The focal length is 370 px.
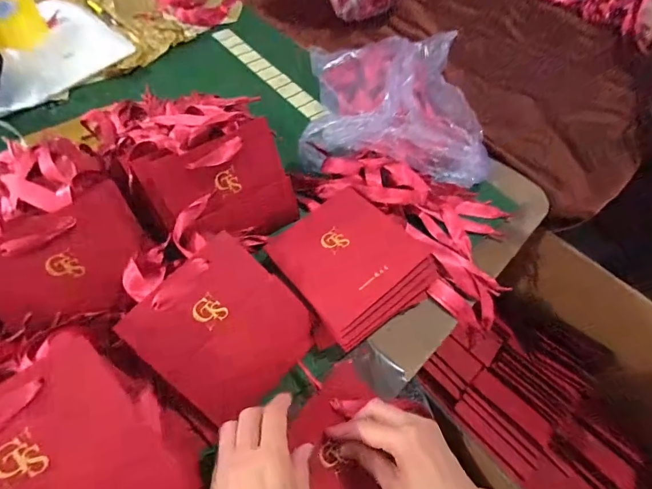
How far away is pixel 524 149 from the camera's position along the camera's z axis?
2.069 ft

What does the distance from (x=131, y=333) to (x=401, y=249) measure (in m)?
0.29

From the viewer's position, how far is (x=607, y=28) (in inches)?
33.07

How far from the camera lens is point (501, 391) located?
2.145 ft

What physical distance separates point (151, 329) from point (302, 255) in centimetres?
17.4

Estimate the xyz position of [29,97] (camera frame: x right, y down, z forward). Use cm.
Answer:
(-46.2, -22.8, 57.6)

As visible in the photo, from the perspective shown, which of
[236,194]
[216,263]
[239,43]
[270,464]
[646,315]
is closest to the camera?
[270,464]

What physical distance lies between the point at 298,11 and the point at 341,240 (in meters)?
0.60

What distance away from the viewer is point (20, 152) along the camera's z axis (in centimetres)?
40.6

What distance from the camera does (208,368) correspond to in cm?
35.7

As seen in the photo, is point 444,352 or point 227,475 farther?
point 444,352

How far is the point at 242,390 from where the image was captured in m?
0.37

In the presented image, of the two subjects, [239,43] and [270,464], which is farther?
[239,43]

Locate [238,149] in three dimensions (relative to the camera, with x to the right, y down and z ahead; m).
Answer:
(-0.098, -0.106, 0.415)

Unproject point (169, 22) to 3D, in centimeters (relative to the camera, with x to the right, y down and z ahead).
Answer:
(-29.7, -42.1, 70.1)

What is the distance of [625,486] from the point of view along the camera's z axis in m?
0.60

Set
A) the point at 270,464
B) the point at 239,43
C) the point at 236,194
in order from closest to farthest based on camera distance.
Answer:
the point at 270,464
the point at 236,194
the point at 239,43

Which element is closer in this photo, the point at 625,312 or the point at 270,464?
the point at 270,464

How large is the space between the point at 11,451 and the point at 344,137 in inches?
17.49

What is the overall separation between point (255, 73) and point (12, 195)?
0.43 m

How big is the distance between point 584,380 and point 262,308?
585 millimetres

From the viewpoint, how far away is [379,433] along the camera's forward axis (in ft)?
1.05

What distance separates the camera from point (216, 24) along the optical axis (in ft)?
2.40
